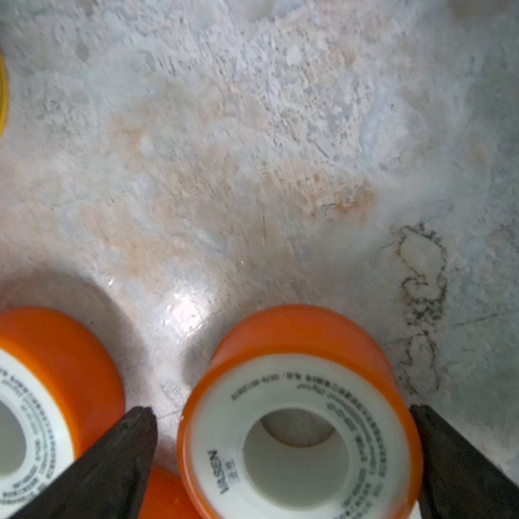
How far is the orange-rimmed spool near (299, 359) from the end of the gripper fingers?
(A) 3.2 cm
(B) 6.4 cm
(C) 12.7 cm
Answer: A
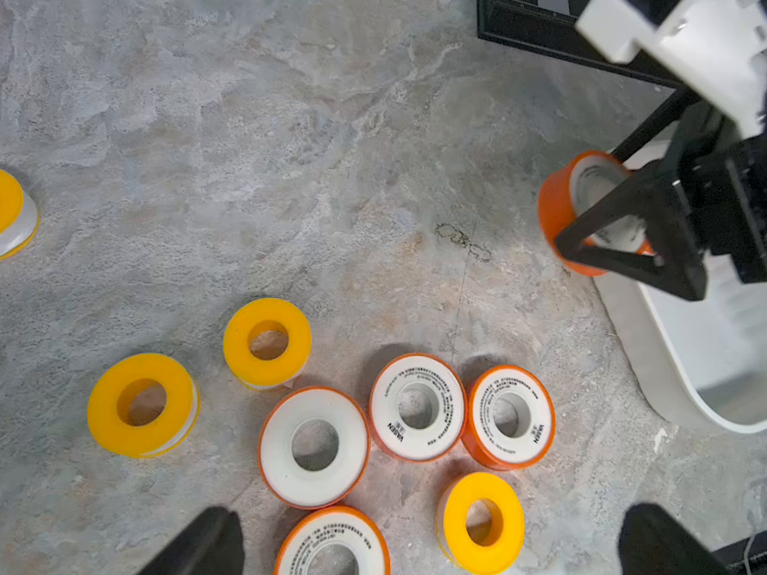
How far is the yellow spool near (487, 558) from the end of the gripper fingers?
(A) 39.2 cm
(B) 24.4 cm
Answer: B
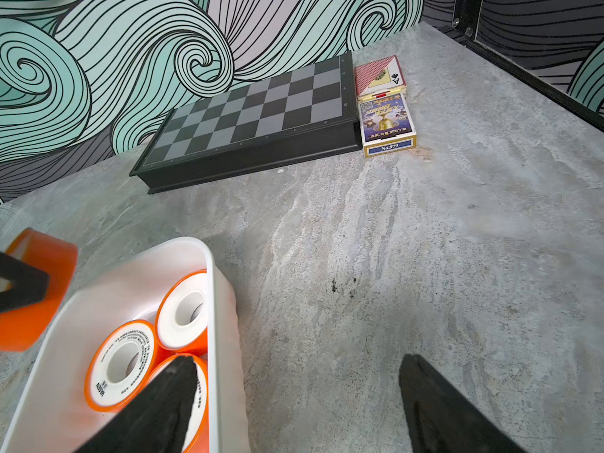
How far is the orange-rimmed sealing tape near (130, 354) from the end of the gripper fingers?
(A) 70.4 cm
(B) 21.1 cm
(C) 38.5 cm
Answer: B
